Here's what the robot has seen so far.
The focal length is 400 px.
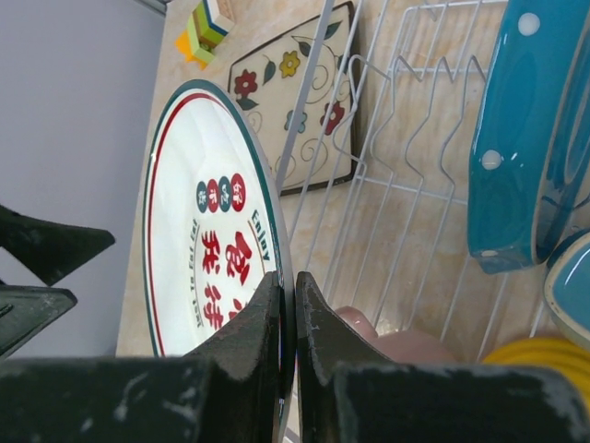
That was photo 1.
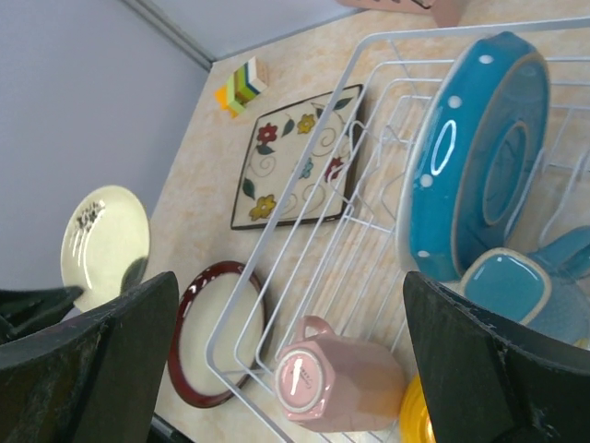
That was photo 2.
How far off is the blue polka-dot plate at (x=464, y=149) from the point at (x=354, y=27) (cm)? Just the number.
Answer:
50.6
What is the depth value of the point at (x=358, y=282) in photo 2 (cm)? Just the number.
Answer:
47.1
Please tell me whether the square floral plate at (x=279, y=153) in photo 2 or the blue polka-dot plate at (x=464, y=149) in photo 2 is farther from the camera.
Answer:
square floral plate
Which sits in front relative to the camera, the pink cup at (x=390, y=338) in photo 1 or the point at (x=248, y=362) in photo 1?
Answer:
point at (x=248, y=362) in photo 1
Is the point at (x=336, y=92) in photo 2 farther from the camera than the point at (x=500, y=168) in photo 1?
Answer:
yep
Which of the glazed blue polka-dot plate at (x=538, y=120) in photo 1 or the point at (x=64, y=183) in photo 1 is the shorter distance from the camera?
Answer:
glazed blue polka-dot plate at (x=538, y=120) in photo 1
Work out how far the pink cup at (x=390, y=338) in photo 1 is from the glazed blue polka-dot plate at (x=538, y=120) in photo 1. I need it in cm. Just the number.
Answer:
20.7
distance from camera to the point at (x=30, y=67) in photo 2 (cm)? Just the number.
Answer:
72.1
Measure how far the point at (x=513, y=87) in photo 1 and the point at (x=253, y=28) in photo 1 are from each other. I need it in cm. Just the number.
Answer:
52.2
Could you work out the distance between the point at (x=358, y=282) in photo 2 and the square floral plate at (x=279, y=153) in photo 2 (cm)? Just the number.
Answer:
26.3
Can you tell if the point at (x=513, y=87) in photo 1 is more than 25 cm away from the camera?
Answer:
nope
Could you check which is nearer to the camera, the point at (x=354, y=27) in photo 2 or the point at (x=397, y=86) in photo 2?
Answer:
point at (x=397, y=86) in photo 2
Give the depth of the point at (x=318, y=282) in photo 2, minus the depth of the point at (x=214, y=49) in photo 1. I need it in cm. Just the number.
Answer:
-14.1
